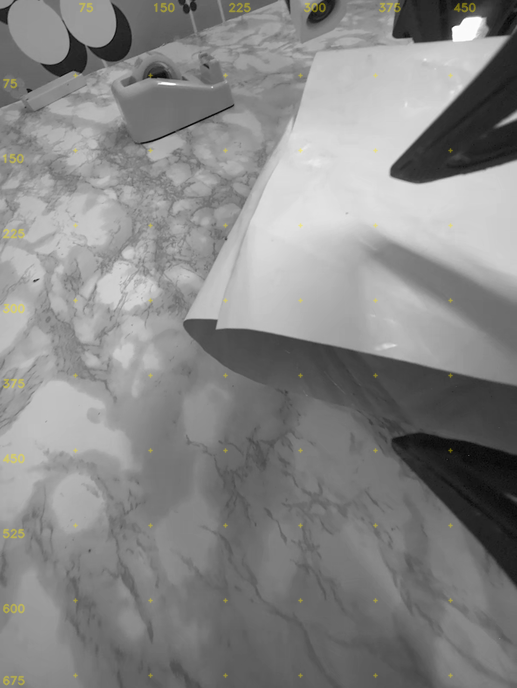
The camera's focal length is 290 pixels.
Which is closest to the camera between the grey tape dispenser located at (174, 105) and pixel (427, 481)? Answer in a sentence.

I'd say pixel (427, 481).

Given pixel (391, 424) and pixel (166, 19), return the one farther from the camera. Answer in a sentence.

Pixel (166, 19) lies farther out.

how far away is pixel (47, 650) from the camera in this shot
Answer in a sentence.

It's roughly 13.7cm from the lens.

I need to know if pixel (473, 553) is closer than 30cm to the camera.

yes

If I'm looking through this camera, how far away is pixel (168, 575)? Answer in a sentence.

It's about 14.2cm away.

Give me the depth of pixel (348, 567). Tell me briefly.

About 13.5cm.

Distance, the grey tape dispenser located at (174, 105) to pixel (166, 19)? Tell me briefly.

Somewhere around 39.4cm.

